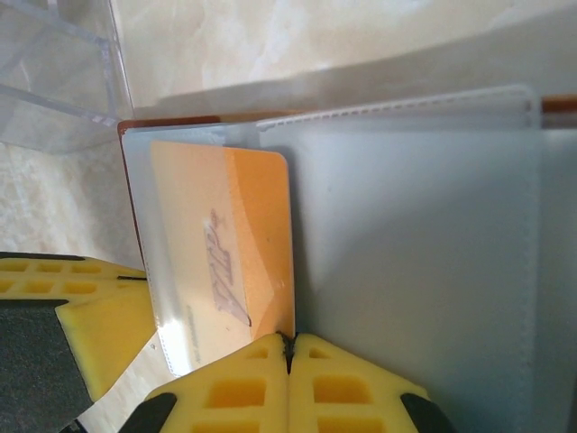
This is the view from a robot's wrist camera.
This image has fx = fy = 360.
direct distance pixel 122,192–pixel 172,162 (millimeters): 73
pixel 352,399 depth (millimeters): 71
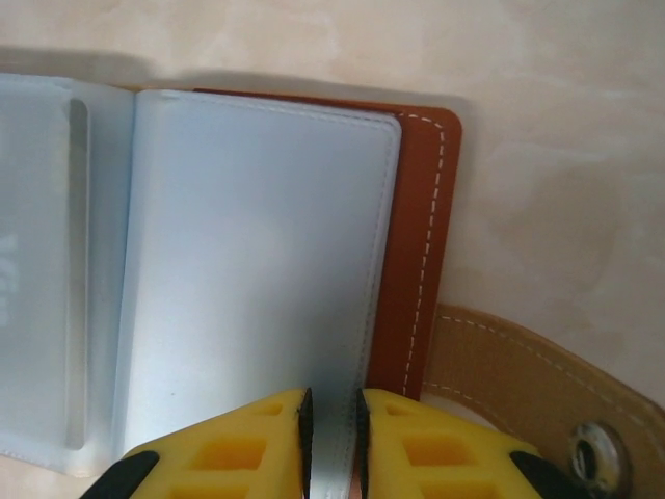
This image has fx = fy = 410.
direct distance pixel 583,109–pixel 589,210 (millimeters): 20
pixel 589,210 depth (millimeters): 84
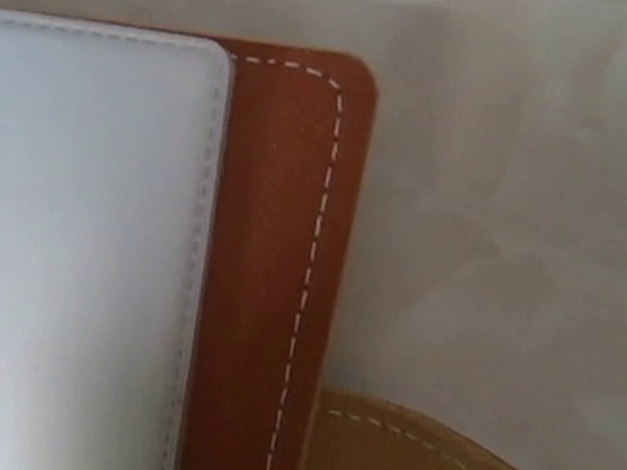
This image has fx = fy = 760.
direct distance pixel 6,390–pixel 539,202 (millimeters): 73
pixel 539,202 depth (millimeters): 103
